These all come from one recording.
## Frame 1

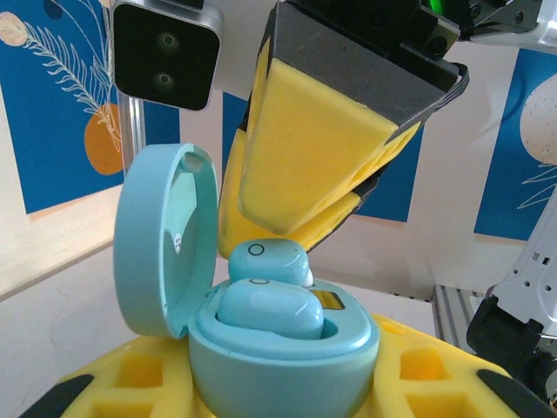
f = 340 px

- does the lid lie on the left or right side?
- left
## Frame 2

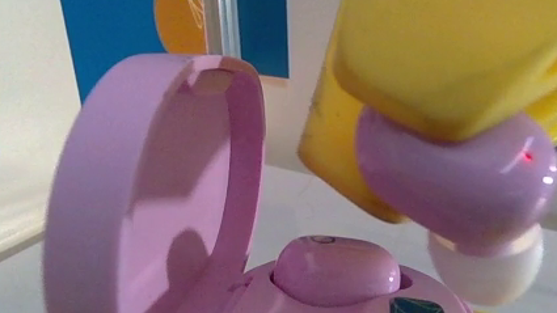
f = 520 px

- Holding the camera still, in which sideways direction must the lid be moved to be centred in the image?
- right
